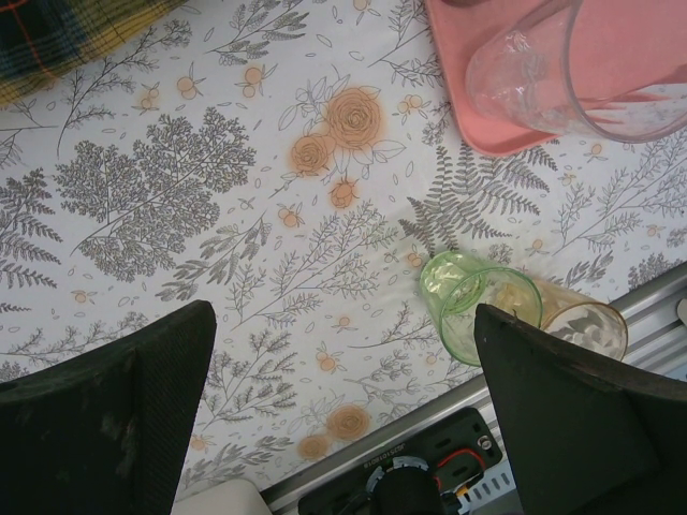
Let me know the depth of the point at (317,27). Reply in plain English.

The camera sees the point at (317,27) at a depth of 11.5in.

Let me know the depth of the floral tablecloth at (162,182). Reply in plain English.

The camera sees the floral tablecloth at (162,182) at a depth of 12.2in.

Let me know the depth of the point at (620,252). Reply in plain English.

The camera sees the point at (620,252) at a depth of 14.5in.

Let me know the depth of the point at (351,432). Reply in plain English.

The camera sees the point at (351,432) at a depth of 15.5in.

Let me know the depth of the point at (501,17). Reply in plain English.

The camera sees the point at (501,17) at a depth of 11.8in.

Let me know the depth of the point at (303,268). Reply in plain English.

The camera sees the point at (303,268) at a depth of 13.4in.

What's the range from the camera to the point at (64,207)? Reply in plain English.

As far as I can tell, the point at (64,207) is 12.1in from the camera.

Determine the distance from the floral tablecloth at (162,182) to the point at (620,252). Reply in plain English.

The floral tablecloth at (162,182) and the point at (620,252) are 15.3in apart.

